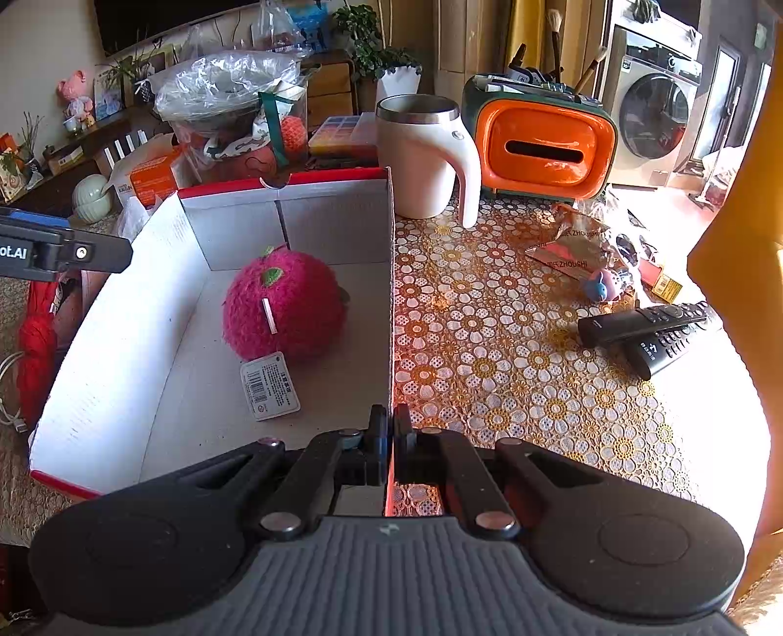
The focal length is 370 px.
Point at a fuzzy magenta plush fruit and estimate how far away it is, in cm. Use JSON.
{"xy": [300, 288], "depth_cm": 24.9}
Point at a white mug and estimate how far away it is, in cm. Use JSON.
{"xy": [425, 144], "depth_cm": 32.0}
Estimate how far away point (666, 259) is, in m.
0.322
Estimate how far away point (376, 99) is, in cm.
139.4
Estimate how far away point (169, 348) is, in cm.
28.5
